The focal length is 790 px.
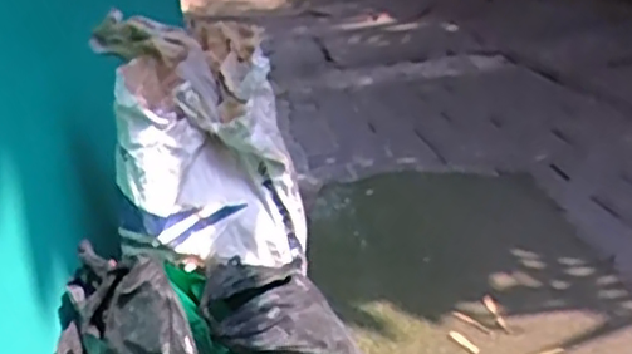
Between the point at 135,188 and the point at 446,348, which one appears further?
the point at 446,348

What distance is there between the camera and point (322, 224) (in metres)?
1.69

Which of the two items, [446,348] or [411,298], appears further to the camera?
[411,298]

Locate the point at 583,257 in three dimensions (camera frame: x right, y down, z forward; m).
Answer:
(0.480, 0.145, 1.416)

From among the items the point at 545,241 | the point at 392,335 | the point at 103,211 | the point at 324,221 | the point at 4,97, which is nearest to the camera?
the point at 4,97

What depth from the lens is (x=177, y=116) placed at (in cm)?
92.4

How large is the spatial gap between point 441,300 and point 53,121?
2.183 ft

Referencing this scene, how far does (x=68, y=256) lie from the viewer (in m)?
1.01

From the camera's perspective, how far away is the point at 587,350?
109.6 centimetres

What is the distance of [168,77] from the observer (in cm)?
94.1

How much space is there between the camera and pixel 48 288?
96.0 centimetres

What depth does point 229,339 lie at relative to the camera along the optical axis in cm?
77.1

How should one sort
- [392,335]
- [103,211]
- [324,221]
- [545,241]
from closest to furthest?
1. [103,211]
2. [392,335]
3. [545,241]
4. [324,221]

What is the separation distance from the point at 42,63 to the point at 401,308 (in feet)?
2.19

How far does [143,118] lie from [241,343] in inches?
10.99

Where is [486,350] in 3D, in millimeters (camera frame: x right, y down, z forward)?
(250, 254, 1153)

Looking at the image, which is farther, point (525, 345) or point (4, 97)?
point (525, 345)

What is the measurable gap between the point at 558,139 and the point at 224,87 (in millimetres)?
1541

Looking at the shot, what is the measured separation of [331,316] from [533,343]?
0.48 m

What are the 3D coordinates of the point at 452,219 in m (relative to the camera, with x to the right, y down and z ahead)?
(0.276, 0.085, 1.593)

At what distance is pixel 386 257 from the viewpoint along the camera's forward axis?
1470mm

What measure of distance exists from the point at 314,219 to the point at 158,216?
84.0cm

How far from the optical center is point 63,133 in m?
1.04
